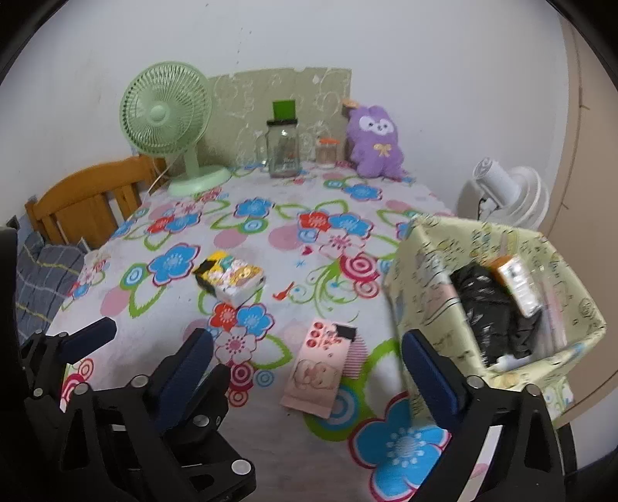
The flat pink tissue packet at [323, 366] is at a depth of 18.0 cm.
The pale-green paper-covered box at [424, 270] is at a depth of 14.8 cm.
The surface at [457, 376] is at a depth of 6.9 cm.
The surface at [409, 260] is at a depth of 18.0 cm.
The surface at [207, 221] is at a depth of 38.8 cm.
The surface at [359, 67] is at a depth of 46.2 cm.
